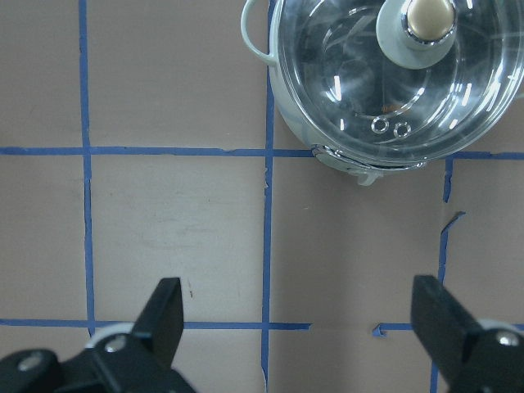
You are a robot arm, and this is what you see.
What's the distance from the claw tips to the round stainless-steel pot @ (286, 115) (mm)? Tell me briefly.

287 millimeters away.

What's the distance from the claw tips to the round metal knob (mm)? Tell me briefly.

252 millimeters away.

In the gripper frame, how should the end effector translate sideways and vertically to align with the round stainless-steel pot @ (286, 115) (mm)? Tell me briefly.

It's 1 millimeter to the right and 70 millimeters up.

